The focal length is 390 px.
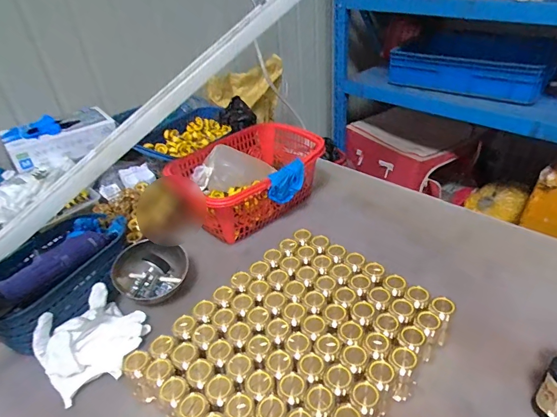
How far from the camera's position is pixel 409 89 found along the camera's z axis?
139.1 centimetres

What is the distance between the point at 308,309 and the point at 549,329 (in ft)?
1.033

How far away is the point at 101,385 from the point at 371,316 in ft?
1.147

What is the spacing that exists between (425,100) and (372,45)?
0.342 metres

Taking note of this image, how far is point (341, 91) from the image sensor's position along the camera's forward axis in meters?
1.529

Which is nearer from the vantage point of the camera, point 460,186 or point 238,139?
point 238,139

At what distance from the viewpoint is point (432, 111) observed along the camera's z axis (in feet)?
4.522

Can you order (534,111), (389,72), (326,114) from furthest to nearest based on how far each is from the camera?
(326,114) → (389,72) → (534,111)

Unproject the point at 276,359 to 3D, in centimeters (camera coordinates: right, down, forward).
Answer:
(-0.2, 16.9, 43.5)

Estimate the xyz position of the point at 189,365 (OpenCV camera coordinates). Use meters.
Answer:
(-0.101, 0.179, 0.442)

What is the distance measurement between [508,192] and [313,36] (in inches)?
36.91

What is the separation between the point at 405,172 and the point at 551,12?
2.098 feet

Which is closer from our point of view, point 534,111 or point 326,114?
point 534,111

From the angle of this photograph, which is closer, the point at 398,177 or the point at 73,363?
the point at 73,363

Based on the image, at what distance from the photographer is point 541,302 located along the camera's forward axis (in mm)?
537

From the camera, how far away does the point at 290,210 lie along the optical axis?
2.445 ft

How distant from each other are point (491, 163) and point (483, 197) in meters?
0.193

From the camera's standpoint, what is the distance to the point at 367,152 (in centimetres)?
155.8

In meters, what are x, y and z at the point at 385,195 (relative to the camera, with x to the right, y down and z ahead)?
(0.207, -0.026, 0.755)

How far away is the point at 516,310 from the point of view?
53.5cm

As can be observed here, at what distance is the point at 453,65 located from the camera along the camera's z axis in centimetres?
127.8

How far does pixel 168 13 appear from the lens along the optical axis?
1.252m

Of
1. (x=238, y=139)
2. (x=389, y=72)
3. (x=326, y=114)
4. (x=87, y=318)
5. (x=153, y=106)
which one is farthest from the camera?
(x=326, y=114)
